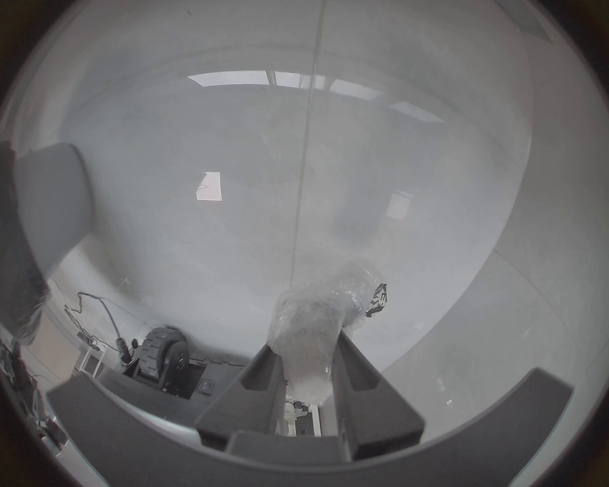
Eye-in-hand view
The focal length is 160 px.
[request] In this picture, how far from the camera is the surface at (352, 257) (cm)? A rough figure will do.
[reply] About 21 centimeters.
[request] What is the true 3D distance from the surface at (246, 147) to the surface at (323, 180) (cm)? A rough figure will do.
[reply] About 8 centimeters.
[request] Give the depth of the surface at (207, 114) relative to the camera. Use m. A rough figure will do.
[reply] About 0.12 meters.
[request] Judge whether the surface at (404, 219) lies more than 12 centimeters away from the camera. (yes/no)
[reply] Yes.
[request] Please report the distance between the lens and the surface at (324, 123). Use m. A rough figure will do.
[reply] About 0.13 meters.
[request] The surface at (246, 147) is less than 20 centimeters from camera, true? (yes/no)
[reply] Yes.
